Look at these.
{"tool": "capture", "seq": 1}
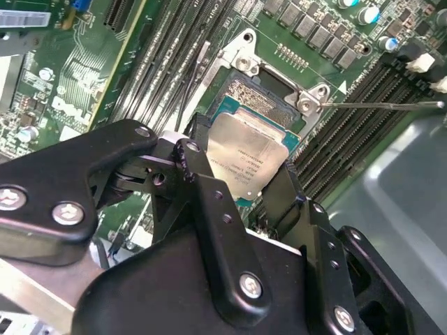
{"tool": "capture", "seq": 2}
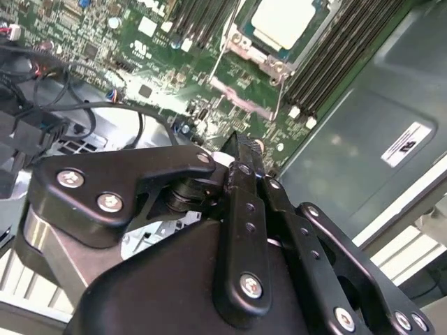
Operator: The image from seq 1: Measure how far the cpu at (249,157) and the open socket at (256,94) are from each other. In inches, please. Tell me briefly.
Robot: I get 1.9 inches.
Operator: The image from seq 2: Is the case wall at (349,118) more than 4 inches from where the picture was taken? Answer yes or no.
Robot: yes
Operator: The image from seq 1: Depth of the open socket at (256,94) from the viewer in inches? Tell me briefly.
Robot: Around 6.7 inches.
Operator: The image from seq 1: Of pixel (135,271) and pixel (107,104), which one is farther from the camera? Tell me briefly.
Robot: Pixel (107,104).
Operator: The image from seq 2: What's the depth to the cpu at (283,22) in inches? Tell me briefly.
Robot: Roughly 9.2 inches from the viewpoint.
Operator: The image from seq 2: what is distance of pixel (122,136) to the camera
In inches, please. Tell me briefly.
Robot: Approximately 12.0 inches.
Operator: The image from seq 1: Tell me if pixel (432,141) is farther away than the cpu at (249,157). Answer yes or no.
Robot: yes
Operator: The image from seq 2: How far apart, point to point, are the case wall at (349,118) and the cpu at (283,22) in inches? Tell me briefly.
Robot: Roughly 4.0 inches in a straight line.
